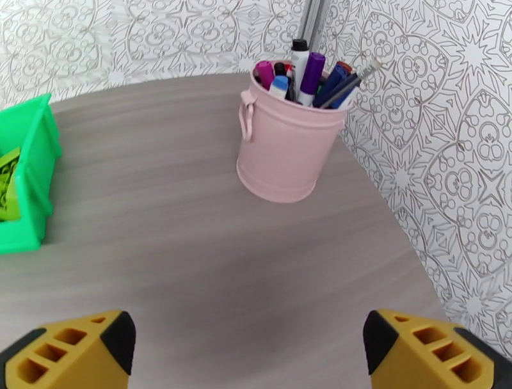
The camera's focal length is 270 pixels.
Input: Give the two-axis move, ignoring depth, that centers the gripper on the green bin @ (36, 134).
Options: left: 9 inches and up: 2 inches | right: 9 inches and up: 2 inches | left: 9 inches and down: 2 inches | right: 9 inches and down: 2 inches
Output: left: 9 inches and up: 2 inches
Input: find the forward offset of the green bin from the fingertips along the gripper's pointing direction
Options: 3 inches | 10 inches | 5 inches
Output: 5 inches
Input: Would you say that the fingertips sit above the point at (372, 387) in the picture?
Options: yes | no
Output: yes
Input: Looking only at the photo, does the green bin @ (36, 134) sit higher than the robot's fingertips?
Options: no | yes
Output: yes
